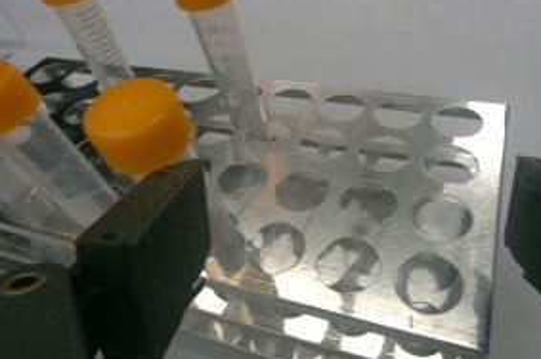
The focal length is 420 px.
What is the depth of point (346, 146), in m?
0.156
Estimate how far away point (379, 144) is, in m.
0.155
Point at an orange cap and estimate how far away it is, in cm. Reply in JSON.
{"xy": [138, 128], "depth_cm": 8.8}
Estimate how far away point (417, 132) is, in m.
0.157
